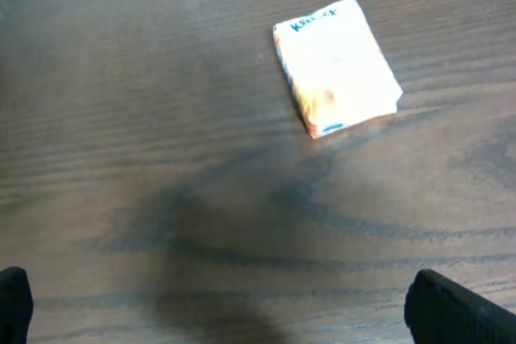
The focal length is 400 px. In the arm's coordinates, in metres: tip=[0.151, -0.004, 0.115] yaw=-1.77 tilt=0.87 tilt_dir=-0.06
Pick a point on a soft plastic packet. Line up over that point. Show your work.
Soft plastic packet: pixel (342, 83)
Where the gripper would land: (252, 306)
Error right in the image ≈ 0.057 m
Error up in the image ≈ 0.119 m
Image right, in the arm's axes = (cos(yaw), sin(yaw)) = (cos(-1.77), sin(-1.77)) = (-0.198, -0.980)
Image up, in the arm's axes = (-sin(yaw), cos(yaw)) = (0.980, -0.198)
Move = error right * image right + error up * image up = 0.057 * (-0.198, -0.980) + 0.119 * (0.980, -0.198) = (0.105, -0.079) m
Target = tip + move = (0.151, -0.004) + (0.105, -0.079) = (0.256, -0.083) m
Distance to move = sqrt(0.105^2 + (-0.079)^2) = 0.131 m
Lined up already (within 0.02 m)? 0.131 >= 0.02, so no
